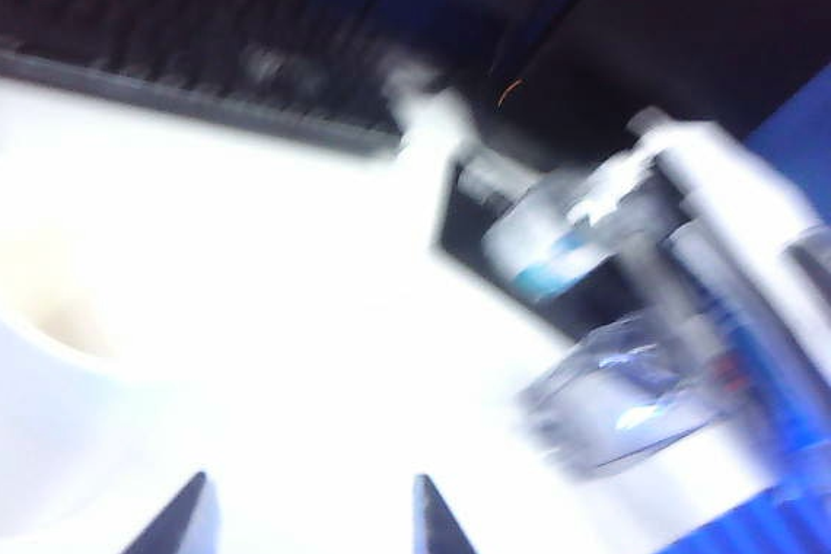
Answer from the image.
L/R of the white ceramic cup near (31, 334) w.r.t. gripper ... left
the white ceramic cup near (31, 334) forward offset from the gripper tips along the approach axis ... 6.2 cm
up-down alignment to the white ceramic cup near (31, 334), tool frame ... down: 2.4 cm
